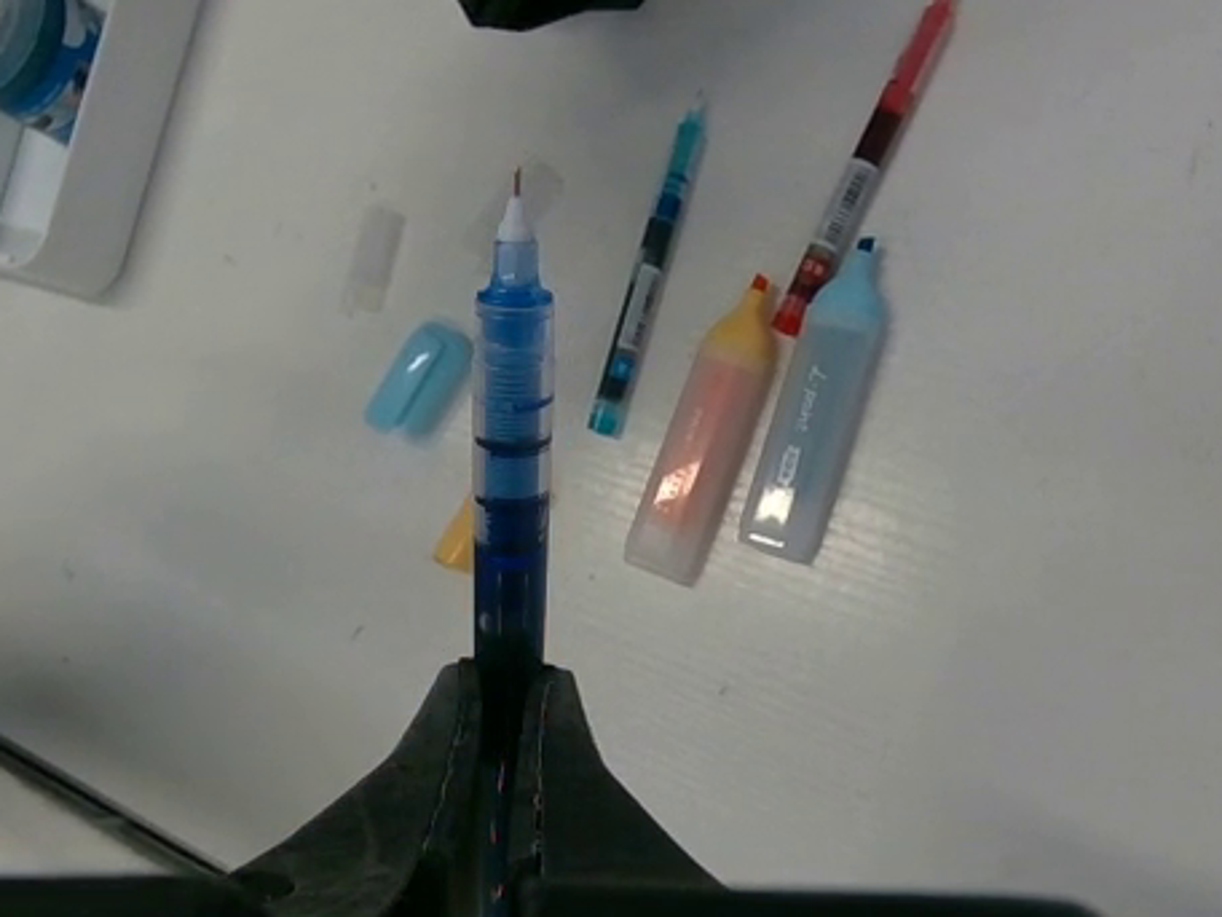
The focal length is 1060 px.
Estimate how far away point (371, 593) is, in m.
0.40
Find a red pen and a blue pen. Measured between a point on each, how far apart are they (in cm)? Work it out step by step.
Red pen: pixel (858, 186), depth ≈ 33.0 cm
Blue pen: pixel (609, 414), depth ≈ 36.3 cm
Gap across the image ≈ 10.3 cm
Depth gap = 36.3 - 33.0 = 3.3 cm
Straight-line distance = √(gap across the image² + depth gap²) = √(10.3² + 3.3²) = 10.8 cm
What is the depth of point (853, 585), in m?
0.33
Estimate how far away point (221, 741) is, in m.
0.43
